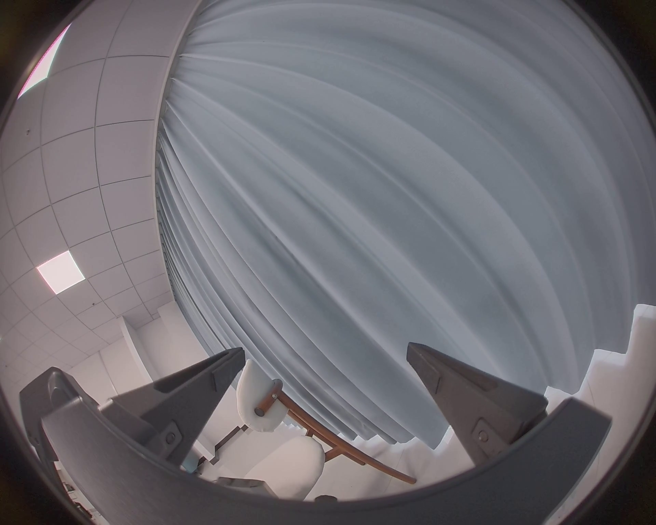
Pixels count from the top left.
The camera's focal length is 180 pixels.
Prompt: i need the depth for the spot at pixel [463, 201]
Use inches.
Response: approximately 9.7 in

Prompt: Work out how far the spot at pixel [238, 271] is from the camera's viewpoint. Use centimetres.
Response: approximately 71.7 cm

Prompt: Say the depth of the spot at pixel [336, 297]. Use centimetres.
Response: approximately 45.3 cm

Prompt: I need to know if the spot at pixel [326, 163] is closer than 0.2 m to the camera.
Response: no

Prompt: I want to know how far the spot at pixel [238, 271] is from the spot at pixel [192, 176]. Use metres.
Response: approximately 0.542 m

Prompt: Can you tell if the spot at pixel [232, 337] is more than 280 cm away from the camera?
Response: no

